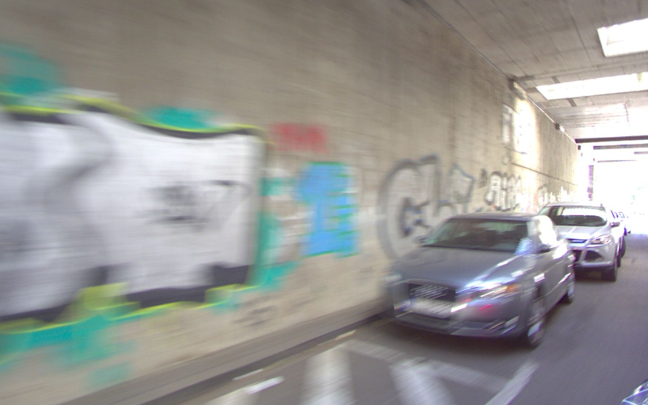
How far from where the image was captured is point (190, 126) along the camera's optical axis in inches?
141

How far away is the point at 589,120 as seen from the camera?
18274 mm

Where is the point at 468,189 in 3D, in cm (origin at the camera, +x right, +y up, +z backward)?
(327, 27, -901)

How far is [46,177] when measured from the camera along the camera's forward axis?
2.72m

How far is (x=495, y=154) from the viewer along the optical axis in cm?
1056

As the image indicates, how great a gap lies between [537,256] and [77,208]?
4.65 m

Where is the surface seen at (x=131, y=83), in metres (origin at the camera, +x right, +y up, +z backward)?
(-1.55, 0.92, -3.17)

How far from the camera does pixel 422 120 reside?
7188 millimetres

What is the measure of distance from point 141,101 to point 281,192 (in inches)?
69.2

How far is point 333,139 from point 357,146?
1.78ft

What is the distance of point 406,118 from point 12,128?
549 centimetres

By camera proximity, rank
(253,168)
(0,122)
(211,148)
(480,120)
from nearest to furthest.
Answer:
(0,122) < (211,148) < (253,168) < (480,120)

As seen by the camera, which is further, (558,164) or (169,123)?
(558,164)

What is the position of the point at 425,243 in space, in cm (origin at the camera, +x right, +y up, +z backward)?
(142, -56, -557)

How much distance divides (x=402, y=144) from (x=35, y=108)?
515cm

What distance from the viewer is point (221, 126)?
12.6 feet

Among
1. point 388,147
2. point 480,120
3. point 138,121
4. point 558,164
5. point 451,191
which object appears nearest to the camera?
point 138,121

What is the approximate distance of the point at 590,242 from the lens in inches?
317

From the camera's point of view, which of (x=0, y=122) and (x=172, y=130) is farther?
(x=172, y=130)

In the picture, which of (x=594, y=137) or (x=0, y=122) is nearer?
(x=0, y=122)

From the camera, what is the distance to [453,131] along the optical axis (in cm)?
836

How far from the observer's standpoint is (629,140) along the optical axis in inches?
882

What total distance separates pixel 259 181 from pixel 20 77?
216cm
